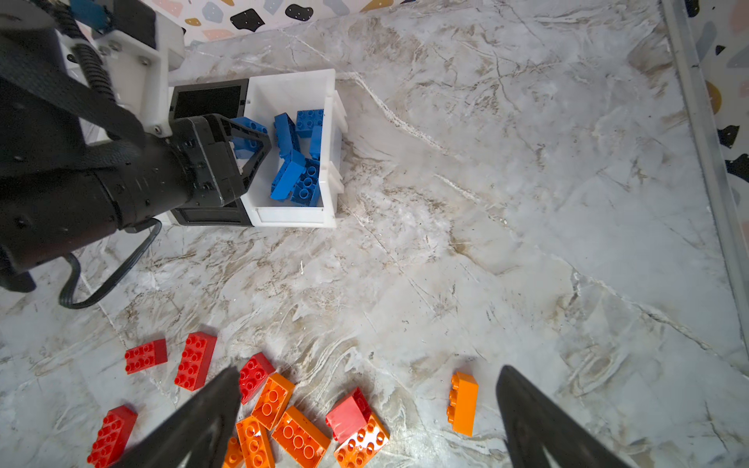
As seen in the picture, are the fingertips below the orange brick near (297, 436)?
No.
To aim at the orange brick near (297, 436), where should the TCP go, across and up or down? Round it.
8cm left and 26cm down should do it.
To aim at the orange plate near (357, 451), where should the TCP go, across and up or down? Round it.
1cm left and 26cm down should do it.
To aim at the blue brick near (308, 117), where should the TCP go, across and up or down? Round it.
8cm left and 5cm up should do it.
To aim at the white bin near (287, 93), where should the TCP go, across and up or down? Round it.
11cm left and 8cm up should do it.
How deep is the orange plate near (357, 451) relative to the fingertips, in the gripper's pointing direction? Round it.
Estimated 10cm.
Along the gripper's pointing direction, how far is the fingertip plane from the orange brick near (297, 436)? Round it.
It's 11cm.
